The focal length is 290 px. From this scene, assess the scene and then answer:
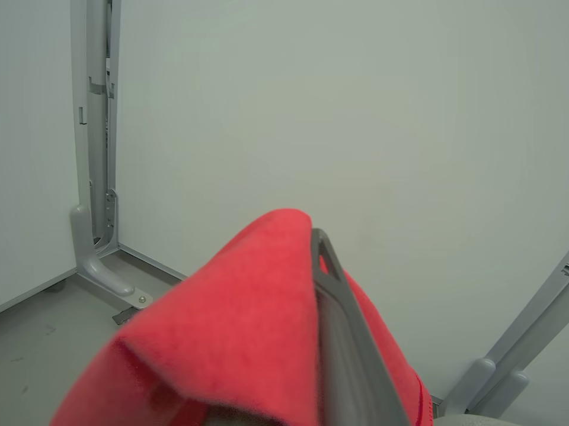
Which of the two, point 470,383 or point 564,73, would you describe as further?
point 470,383

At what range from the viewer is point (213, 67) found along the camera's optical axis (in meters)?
0.571

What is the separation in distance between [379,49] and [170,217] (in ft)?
1.944

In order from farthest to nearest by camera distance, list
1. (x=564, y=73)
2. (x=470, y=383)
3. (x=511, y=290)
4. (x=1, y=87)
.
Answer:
1. (x=470, y=383)
2. (x=511, y=290)
3. (x=1, y=87)
4. (x=564, y=73)

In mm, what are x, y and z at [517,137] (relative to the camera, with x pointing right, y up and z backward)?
(368, 119, -436)

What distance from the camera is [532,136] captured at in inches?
16.89

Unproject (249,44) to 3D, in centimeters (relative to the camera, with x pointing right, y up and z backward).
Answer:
(-6.5, 31.0, -52.9)

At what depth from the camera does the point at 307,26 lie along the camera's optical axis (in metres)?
0.485

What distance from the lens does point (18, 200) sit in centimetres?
53.4

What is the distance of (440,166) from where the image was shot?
1.609 ft

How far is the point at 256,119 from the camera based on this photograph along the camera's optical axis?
1.893ft

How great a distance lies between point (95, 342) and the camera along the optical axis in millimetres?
652

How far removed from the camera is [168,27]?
57.3cm

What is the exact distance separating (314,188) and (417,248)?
231 millimetres

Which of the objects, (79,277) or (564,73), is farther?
(79,277)

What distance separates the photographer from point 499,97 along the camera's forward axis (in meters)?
0.427

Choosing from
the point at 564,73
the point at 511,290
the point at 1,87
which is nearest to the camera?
the point at 564,73

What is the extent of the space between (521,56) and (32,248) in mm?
937

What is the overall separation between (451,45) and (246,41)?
0.346 metres

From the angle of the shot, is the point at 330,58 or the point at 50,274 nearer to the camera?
the point at 330,58

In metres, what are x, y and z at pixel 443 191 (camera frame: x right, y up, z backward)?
(0.282, 0.037, -0.502)

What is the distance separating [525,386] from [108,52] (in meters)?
1.113

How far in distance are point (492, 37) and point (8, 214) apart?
86.0cm
